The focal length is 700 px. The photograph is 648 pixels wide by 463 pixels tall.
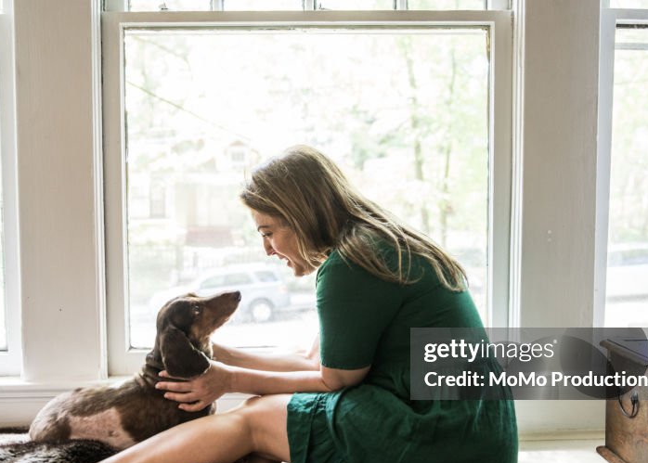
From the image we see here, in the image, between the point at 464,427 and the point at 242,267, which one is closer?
the point at 464,427

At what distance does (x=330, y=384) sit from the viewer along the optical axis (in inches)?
64.3

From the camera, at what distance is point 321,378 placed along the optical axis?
5.44 feet

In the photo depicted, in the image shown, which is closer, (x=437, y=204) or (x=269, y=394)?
(x=269, y=394)

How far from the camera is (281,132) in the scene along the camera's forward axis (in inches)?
84.1

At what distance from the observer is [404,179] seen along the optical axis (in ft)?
7.03

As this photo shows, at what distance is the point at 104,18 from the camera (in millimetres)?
2055

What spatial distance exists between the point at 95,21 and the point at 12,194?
22.1 inches

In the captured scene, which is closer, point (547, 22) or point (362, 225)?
point (362, 225)

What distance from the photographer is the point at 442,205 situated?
7.05 ft

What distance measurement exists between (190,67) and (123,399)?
3.26 ft

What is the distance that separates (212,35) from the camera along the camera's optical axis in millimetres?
2104

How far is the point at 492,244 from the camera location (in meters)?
2.12

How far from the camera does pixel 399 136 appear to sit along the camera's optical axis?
2136mm

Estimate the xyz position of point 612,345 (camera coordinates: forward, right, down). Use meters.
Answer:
(1.92, 0.79, 0.31)

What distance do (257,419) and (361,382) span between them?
261mm

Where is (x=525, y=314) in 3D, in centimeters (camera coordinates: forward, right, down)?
(206, 59, 24)

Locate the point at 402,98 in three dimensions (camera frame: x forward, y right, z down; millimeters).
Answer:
(2133, 237, -401)

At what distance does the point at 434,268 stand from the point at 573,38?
884mm

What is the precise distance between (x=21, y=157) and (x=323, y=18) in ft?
3.13

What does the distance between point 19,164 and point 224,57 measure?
667 mm
